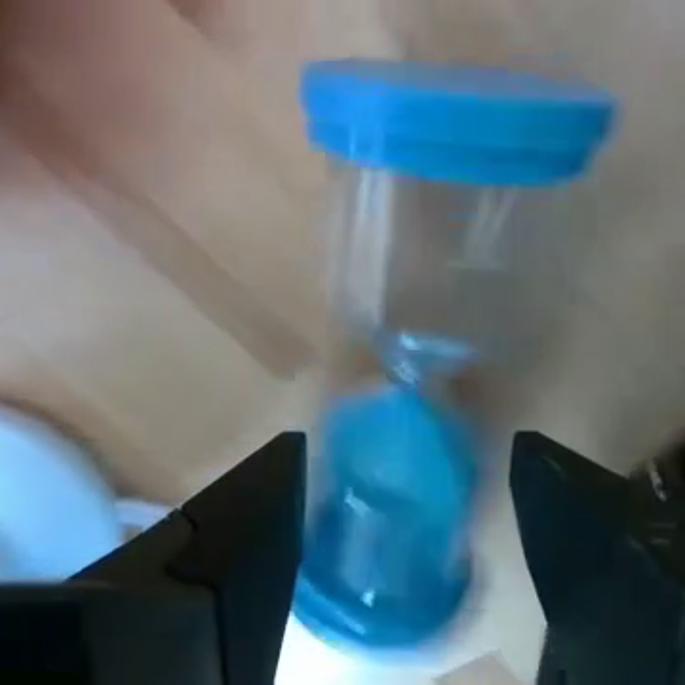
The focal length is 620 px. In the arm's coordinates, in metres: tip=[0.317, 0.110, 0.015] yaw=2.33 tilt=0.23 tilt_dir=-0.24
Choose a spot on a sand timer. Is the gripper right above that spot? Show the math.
Sand timer: at (415, 343)
Going straight down, the gripper lands at: (420, 446)
Error right in the picture ~ -0.003 m
Error up in the picture ~ 0.013 m
Picture right, in the arm's axes = (cos(yaw), sin(yaw)) = (cos(2.33), sin(2.33)) = (-0.688, 0.725)
Picture up, in the arm's axes = (-sin(yaw), cos(yaw)) = (-0.725, -0.688)
Move = error right * picture right + error up * picture up = -0.003 * (-0.688, 0.725) + 0.013 * (-0.725, -0.688) = (-0.007, -0.011) m
Goal = tip + move = (0.317, 0.110) + (-0.007, -0.011) = (0.310, 0.099) m
Length of the move = sqrt((-0.007)**2 + (-0.011)**2) = 0.013 m
Lined up (within 0.02 m)? 0.013 < 0.02, so yes
